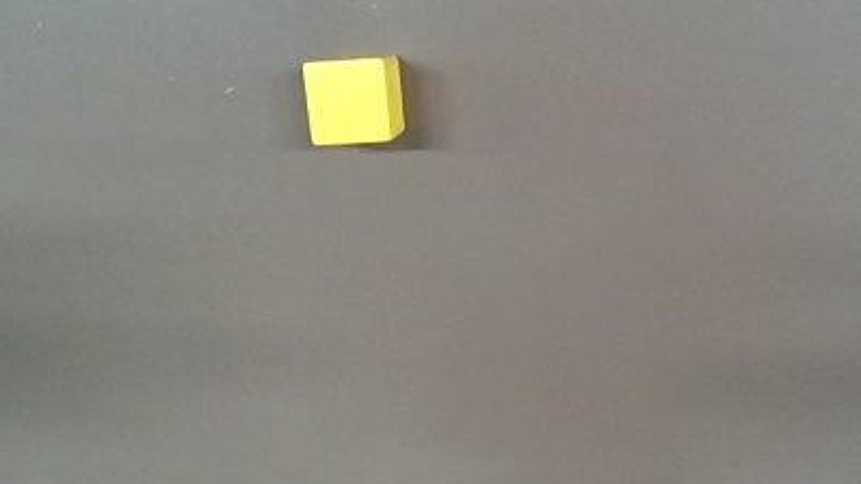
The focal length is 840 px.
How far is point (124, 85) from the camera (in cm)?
55.4
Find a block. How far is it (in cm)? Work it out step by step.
Position in the image: (353, 98)
Opposite edges: (307, 105), (400, 98)
Size in the image = sqrt((400 - 307)^2 + (105 - 98)^2) = 93 px
True size: about 5.6 cm
Distance from the camera = focal length * true size / size in the image = 840 * 5.6 / 93 = 50.6 cm
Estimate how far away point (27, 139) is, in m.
0.568
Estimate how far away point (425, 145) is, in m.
0.555
